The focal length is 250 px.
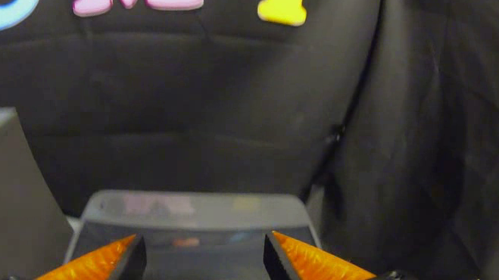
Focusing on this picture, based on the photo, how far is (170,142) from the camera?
77.3 centimetres

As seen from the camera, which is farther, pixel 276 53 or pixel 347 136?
pixel 347 136

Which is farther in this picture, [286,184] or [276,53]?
[286,184]

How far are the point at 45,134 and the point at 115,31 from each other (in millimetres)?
461

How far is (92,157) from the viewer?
2.367 feet

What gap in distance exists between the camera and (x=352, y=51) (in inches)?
29.08

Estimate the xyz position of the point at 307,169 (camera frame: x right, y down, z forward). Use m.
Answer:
(0.250, 0.139, 1.027)

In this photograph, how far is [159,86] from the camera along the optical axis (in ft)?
2.141

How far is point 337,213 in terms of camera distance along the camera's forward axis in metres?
0.958

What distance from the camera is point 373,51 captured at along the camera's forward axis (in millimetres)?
727

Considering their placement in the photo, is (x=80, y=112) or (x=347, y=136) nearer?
(x=80, y=112)

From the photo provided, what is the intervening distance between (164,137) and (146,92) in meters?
0.184

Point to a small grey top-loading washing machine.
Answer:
[191,210]

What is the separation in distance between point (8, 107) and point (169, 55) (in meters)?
0.579

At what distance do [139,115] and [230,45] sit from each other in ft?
1.172

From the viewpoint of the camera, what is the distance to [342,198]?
0.936 metres

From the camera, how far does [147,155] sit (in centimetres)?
78.1

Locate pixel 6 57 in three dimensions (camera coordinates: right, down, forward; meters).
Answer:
(-0.697, -0.290, 0.421)
